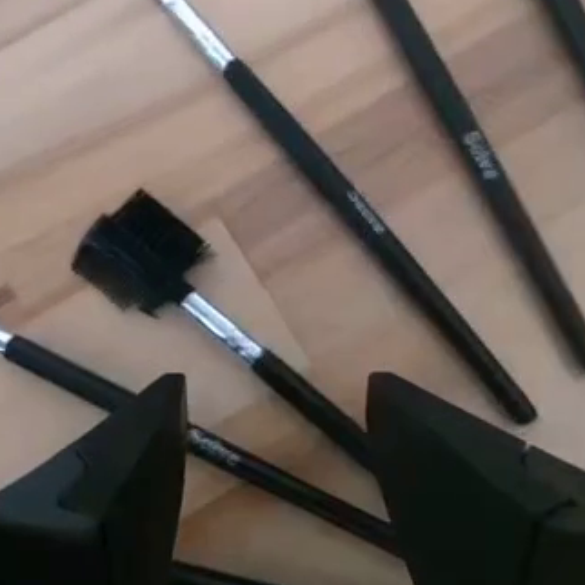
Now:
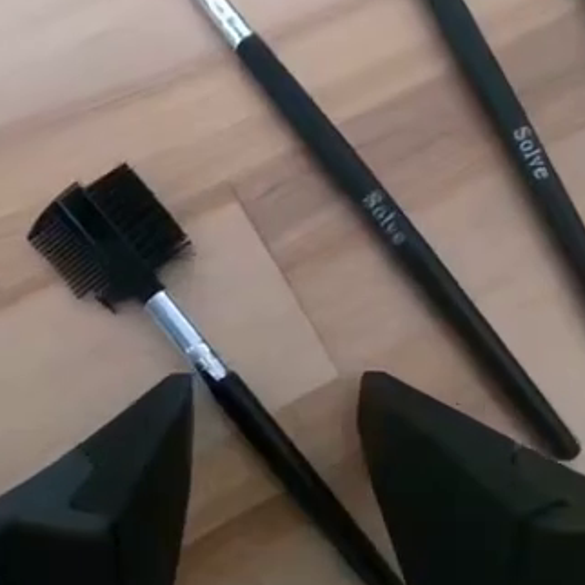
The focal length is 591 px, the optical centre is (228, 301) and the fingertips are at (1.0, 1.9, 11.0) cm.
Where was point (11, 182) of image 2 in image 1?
[29, 211]
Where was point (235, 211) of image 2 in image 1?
[218, 225]
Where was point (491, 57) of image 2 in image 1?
[445, 66]
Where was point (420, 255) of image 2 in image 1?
[391, 249]
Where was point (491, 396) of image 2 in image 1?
[460, 375]
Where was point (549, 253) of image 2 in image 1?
[501, 247]
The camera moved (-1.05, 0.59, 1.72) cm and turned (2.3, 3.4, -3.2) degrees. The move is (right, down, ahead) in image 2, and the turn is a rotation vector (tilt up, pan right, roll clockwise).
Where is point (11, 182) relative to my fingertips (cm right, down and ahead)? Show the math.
In image 1: (29, 211)
Lens distortion: small
Corrected for the turn = (29, 211) rotated by (-2.3, -3.4, 3.2) degrees = (-5, 221)
Disparity in y = 221 - 182 = 39 px
Pixels from centre = 221 - 301 = -80 px
Depth = (focal length * move down - pixels from centre * move ahead) / disparity = (591 * 0.59 - (-80) * 1.72) / 39 = (348.69 - (-137.6)) / 39 = 486.29 / 39 = 12.5 cm
Right of the camera = (x - centre x) * depth / focal length = (11 - 228) * 12.5 / 591 = -4.6 cm
Down from the camera = (y - centre y) * depth / focal length = (182 - 301) * 12.5 / 591 = -2.5 cm
From the fingertips = (right, down, depth) - fingertips = (-4.6, -2.5, 12.5) - (1.0, 1.9, 11.0) = (-5.6, -4.4, 1.5) cm
If I closed now, would that point be between the fingertips? no
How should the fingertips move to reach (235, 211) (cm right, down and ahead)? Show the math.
In image 1: (218, 225)
Lens distortion: small
Corrected for the turn = (218, 225) rotated by (-2.3, -3.4, 3.2) degrees = (187, 247)
Disparity in x = 187 - 235 = -48 px
Pixels from centre = 187 - 228 = -41 px
Depth = (focal length * move right - pixels from centre * move ahead) / disparity = (591 * (-1.05) - (-41) * 1.72) / (-48) = (-620.55 - (-70.52)) / (-48) = -550.03 / (-48) = 11.5 cm
Right of the camera = (x - centre x) * depth / focal length = (235 - 228) * 11.5 / 591 = 0.1 cm
Down from the camera = (y - centre y) * depth / focal length = (211 - 301) * 11.5 / 591 = -1.8 cm
From the fingertips = (right, down, depth) - fingertips = (0.1, -1.8, 11.5) - (1.0, 1.9, 11.0) = (-0.9, -3.7, 0.5) cm
If I closed now, would that point be between the fingertips? no
